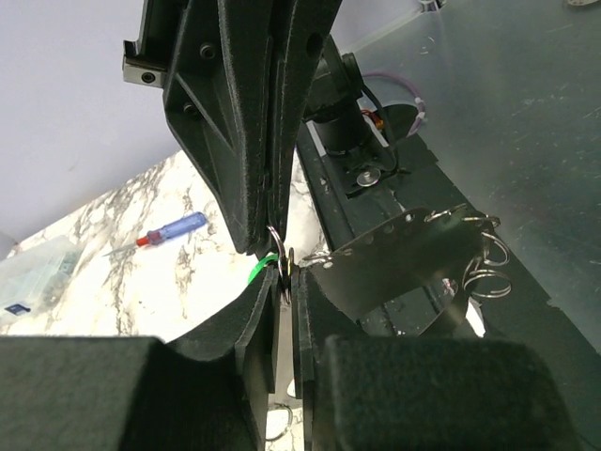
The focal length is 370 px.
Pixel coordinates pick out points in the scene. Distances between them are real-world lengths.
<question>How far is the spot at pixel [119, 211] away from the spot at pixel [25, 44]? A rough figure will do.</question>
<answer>31 centimeters</answer>
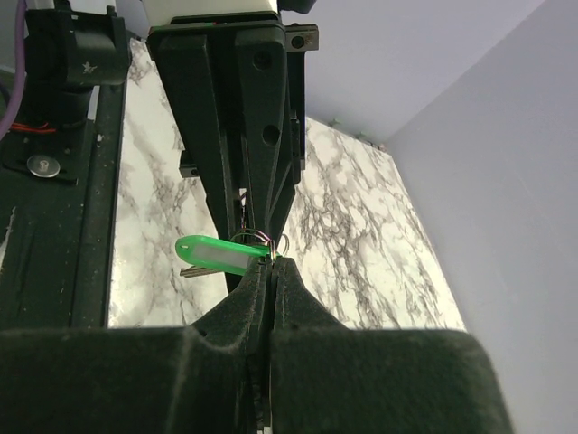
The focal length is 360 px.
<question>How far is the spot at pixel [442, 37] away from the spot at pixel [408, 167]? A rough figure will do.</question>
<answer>33 centimeters</answer>
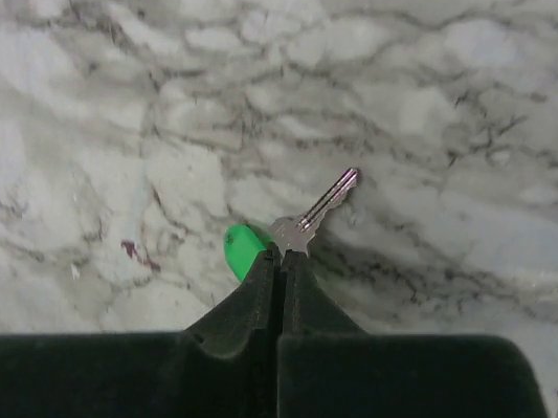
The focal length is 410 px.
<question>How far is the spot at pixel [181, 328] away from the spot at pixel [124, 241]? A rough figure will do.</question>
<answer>5 centimeters</answer>
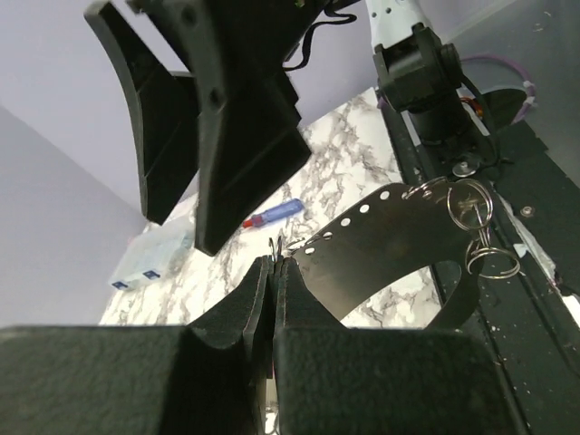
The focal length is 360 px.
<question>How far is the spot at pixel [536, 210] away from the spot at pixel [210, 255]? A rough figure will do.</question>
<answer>32 centimeters</answer>
